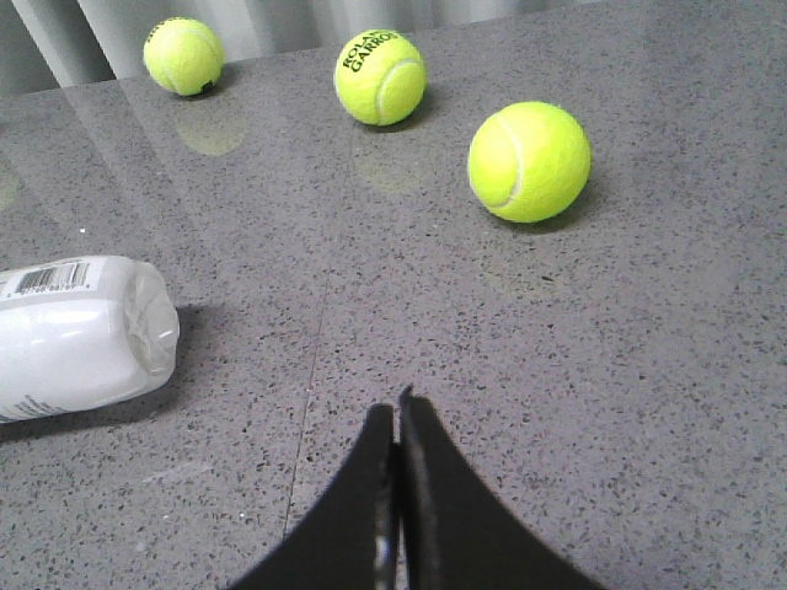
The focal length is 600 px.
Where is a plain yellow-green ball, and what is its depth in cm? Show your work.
Pixel: (529, 159)
Edges: (467, 162), (590, 162)
Apparent size = 590 − 467 = 123 px
Physical size ≈ 6.6 cm
Depth = focal length × physical size ÷ apparent size = 600 × 6.6 ÷ 123 = 32.2 cm
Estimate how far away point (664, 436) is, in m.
0.250
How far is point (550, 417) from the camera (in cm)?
26.5
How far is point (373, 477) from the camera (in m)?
0.085
